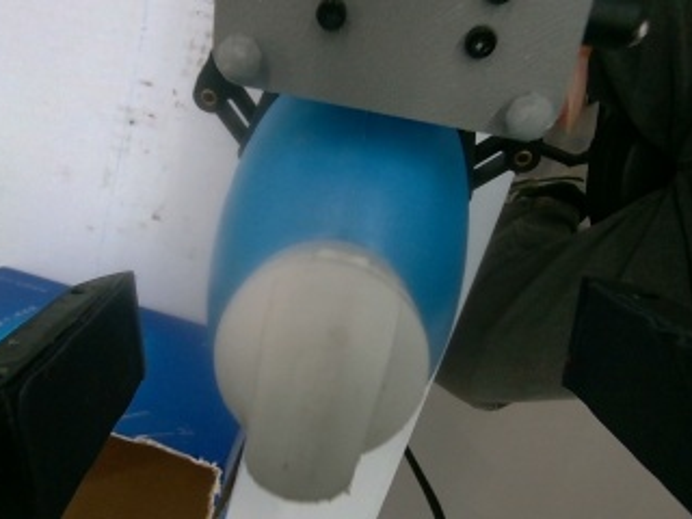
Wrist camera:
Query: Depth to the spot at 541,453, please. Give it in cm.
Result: 121.1
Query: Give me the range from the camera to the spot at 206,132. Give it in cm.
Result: 35.8
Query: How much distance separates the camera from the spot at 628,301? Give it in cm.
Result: 9.6
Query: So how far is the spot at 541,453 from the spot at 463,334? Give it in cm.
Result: 89.4
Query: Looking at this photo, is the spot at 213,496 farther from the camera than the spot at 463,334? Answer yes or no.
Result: no
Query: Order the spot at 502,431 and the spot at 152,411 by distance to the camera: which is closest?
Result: spot at 152,411
